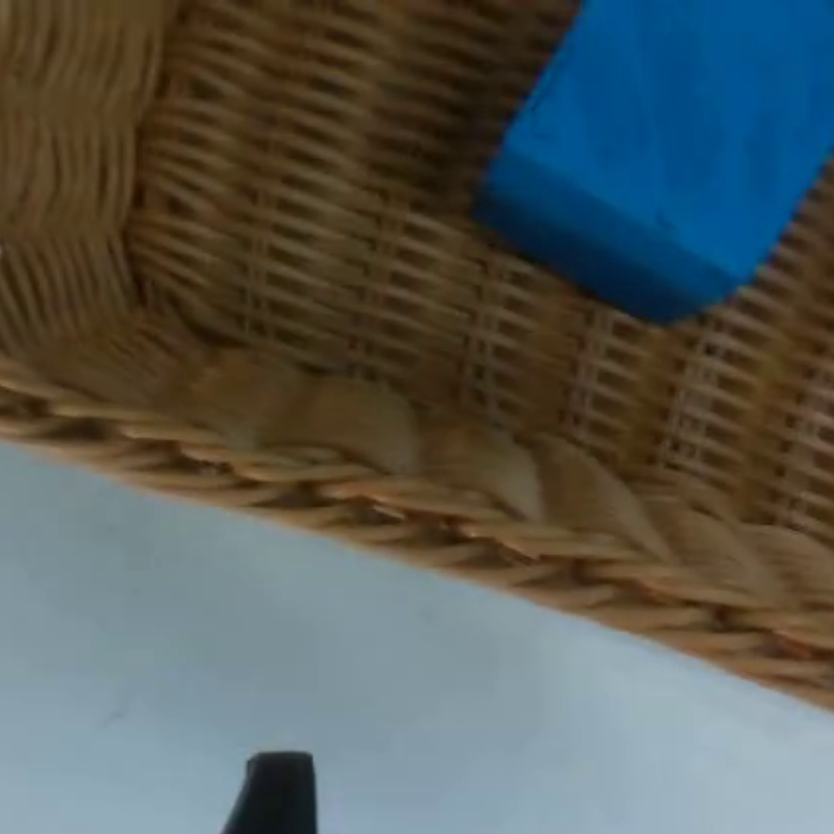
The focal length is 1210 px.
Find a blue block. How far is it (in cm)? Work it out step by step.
Location: (678, 151)
Edges: (555, 52), (803, 198)
Span in the image = sqrt((803 - 555)^2 + (198 - 52)^2) = 288 px
Actual span ≈ 5.0 cm
Depth = focal length * actual span / span in the image = 1210 * 5.0 / 288 = 21.0 cm
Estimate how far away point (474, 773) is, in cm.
28.4
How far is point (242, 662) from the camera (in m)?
0.287
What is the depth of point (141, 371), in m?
0.254
